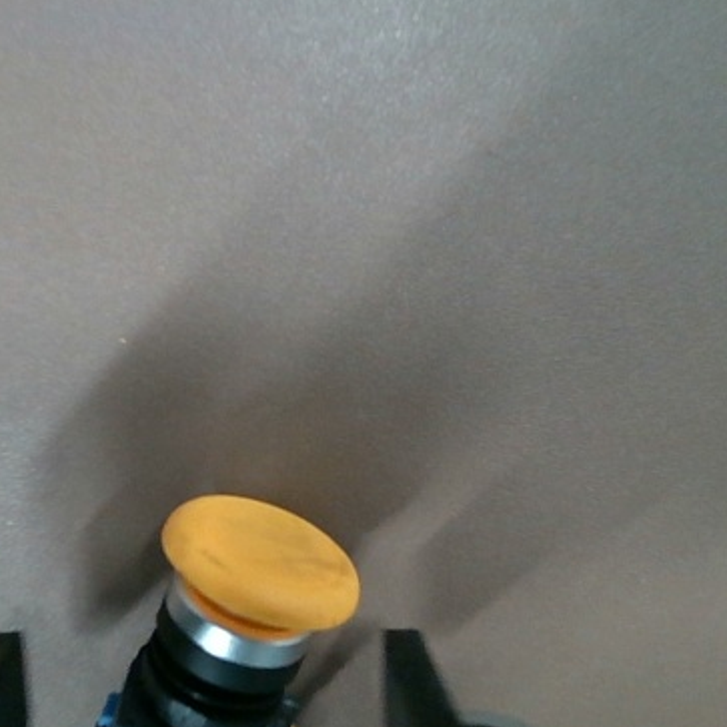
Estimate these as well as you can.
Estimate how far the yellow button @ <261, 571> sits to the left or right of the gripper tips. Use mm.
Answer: 12 millimetres to the right
